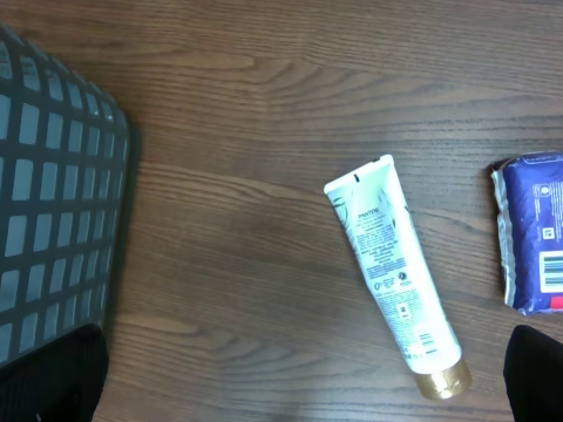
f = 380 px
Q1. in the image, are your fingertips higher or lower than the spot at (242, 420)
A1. higher

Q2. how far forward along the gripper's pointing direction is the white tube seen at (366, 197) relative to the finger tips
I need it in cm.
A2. 24.6

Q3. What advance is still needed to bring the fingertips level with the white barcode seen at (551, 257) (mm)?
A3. 182

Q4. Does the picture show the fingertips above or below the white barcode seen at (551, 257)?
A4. below

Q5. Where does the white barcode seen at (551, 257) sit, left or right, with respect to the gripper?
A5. right

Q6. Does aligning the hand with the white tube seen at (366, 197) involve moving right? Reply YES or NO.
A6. YES

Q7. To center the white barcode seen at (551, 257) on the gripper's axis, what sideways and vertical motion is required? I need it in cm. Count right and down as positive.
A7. [19.9, 9.1]

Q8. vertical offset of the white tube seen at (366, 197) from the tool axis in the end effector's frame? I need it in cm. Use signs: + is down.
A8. 6.8

